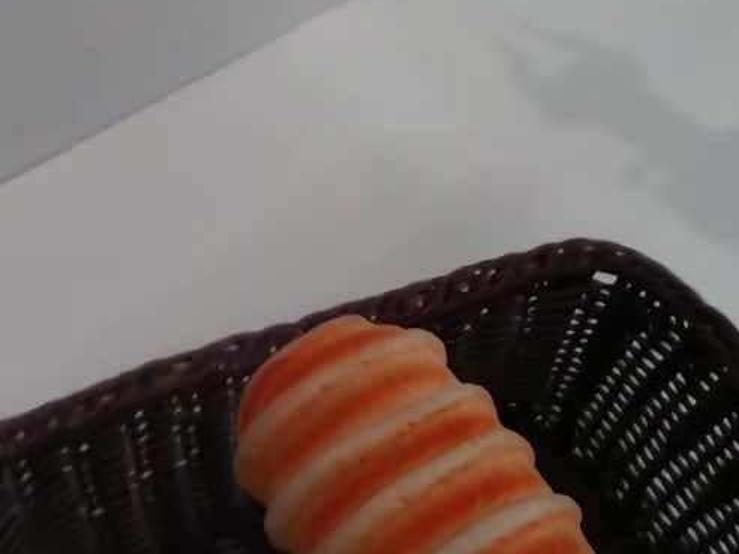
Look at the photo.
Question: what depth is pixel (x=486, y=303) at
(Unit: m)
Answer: Around 0.368m

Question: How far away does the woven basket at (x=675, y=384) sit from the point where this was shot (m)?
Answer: Around 0.372m

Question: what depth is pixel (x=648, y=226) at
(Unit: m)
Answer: Around 0.533m

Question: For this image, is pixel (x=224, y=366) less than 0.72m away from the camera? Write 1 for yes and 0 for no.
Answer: 1

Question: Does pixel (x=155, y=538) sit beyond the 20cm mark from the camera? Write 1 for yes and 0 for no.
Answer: 1

